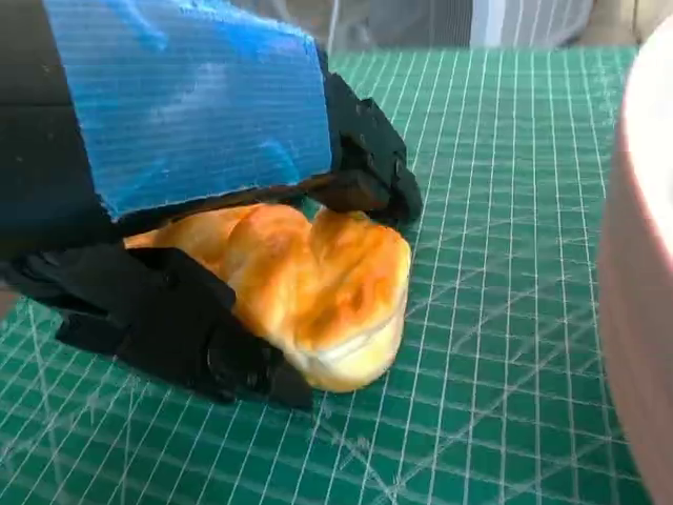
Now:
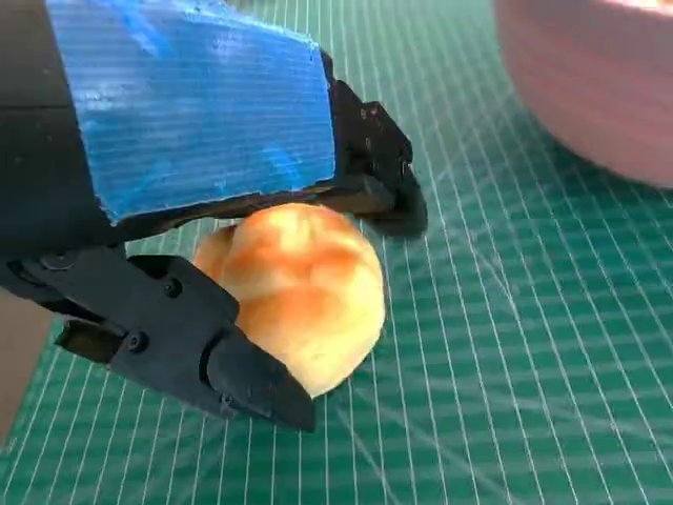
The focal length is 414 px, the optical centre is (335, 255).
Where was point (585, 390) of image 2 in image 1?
out of view
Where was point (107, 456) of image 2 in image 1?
out of view
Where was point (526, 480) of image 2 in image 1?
out of view
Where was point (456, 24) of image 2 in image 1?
[568, 145]
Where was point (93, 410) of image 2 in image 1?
out of view
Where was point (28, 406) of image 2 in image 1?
out of view
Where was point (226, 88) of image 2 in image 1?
moved
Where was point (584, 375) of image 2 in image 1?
out of view
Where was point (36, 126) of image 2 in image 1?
on the gripper
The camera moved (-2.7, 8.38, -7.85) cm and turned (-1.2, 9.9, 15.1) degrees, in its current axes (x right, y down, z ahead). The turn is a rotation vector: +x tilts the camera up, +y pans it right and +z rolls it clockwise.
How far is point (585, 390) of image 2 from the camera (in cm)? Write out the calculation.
Same point in image 1: out of view, so can't triangulate
Depth by eye ~ 14.0 cm
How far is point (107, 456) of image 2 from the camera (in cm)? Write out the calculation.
Same point in image 1: out of view, so can't triangulate
Depth by eye ~ 15.8 cm
